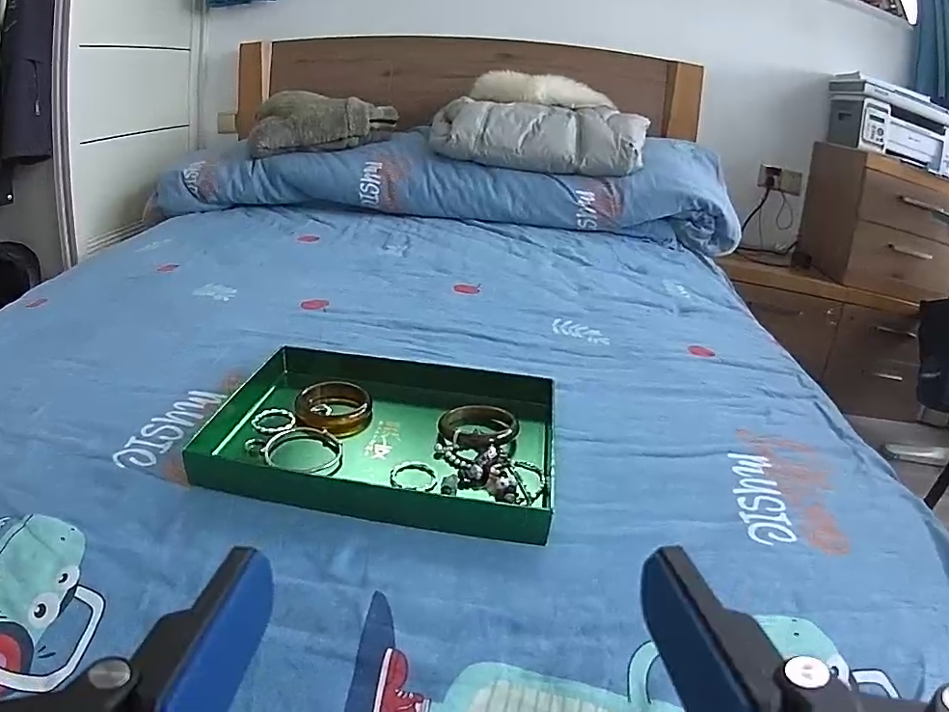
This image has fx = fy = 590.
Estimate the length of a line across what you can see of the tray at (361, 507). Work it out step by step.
Physical span ≈ 31.4 cm
Opposite edges: (211, 416), (554, 463)
Apparent span = √((554 - 211)² + (463 - 416)²) = 346 px
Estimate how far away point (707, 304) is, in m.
1.046
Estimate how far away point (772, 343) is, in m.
0.895
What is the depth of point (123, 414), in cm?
54.8
